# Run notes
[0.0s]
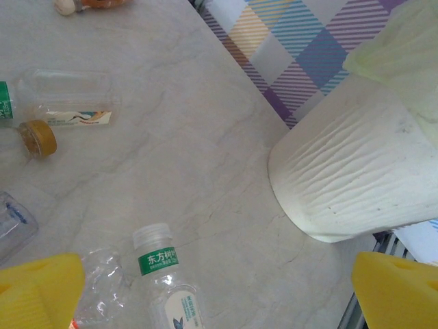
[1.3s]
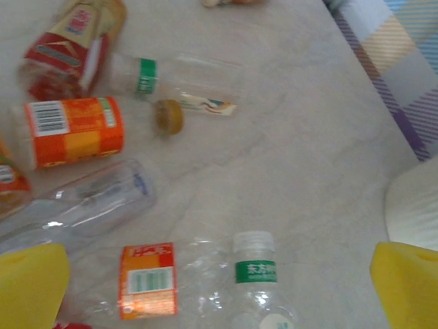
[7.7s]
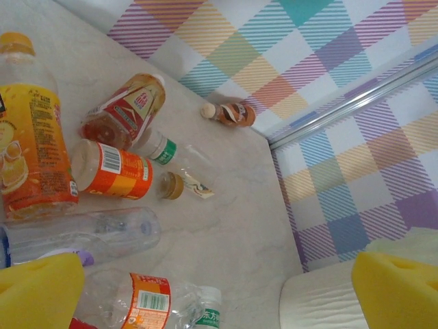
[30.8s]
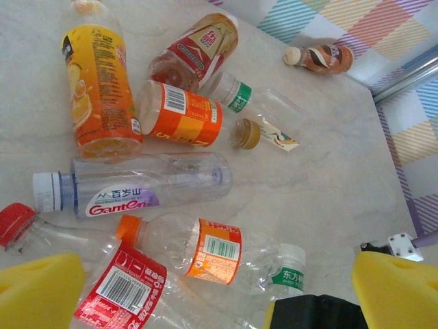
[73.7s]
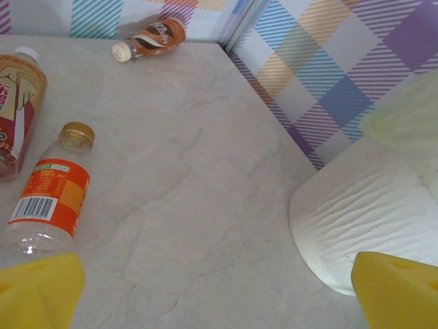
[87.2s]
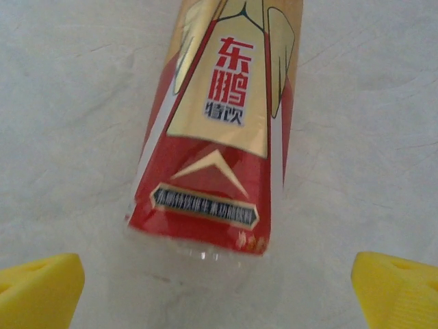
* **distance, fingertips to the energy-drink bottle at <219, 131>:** 48 millimeters
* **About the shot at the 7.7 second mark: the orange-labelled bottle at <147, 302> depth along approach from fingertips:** 106 millimeters
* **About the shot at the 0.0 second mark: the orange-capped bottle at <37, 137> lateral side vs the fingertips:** left
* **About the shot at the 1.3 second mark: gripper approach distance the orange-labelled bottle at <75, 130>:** 169 millimeters
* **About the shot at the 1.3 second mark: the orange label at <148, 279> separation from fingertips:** 153 millimeters
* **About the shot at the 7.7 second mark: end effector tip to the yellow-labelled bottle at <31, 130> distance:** 239 millimeters
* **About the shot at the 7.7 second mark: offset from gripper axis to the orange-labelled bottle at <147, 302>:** 66 millimeters left, 160 millimeters down
